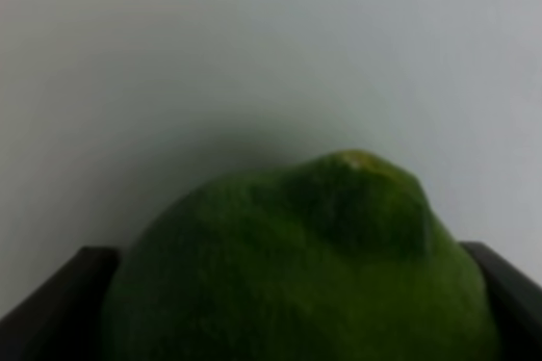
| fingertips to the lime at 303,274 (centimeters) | 4.7 |
